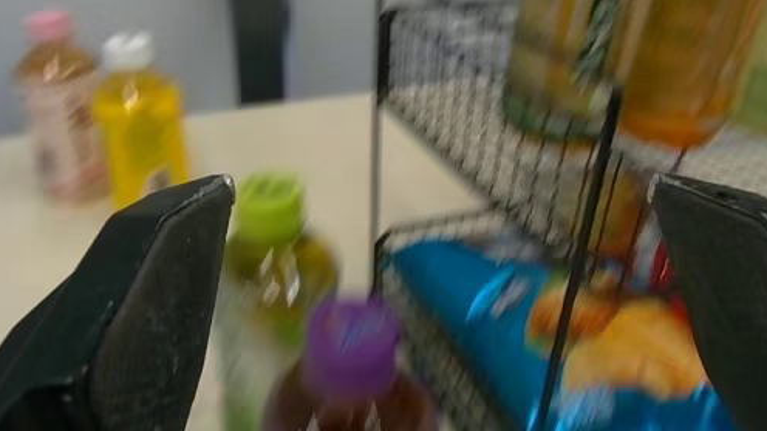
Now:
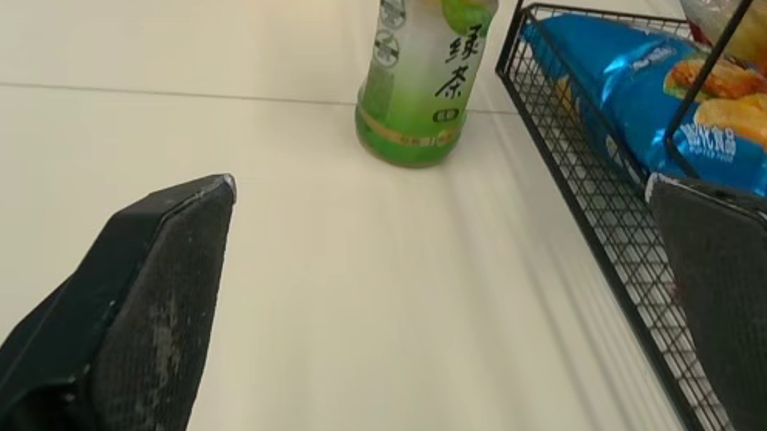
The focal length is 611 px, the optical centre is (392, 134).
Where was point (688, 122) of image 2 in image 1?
[559, 392]
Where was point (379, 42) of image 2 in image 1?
[221, 368]
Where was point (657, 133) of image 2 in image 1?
[531, 415]
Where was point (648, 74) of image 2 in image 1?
[509, 323]
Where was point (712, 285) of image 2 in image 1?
on the gripper
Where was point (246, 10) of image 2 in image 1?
hidden
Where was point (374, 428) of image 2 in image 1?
out of view
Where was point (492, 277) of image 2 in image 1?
out of view
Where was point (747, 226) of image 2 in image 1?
on the gripper
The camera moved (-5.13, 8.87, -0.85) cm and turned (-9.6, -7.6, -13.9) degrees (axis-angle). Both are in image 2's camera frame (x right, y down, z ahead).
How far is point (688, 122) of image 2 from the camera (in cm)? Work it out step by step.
In image 1: (559, 392)
Lens distortion: small
With the camera's turn undone = (559, 392) rotated by (9.6, 7.6, 13.9) degrees = (582, 327)
Shift in y = 327 - 122 = 205 px
Pixels from centre = 327 - 134 = 193 px
Depth = (focal length · move down - pixels from centre · move ahead) / shift = (611 · 8.87 - 193 · (-0.85)) / 205 = (5419.57 - (-164.05)) / 205 = 5583.62 / 205 = 27.2 cm
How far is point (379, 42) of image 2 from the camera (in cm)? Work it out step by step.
In image 1: (221, 368)
Lens distortion: small
With the camera's turn undone = (221, 368) rotated by (9.6, 7.6, 13.9) degrees = (275, 218)
Shift in y = 218 - 42 = 176 px
Pixels from centre = 218 - 134 = 84 px
Depth = (focal length · move down - pixels from centre · move ahead) / shift = (611 · 8.87 - 84 · (-0.85)) / 176 = (5419.57 - (-71.4)) / 176 = 5490.97 / 176 = 31.2 cm
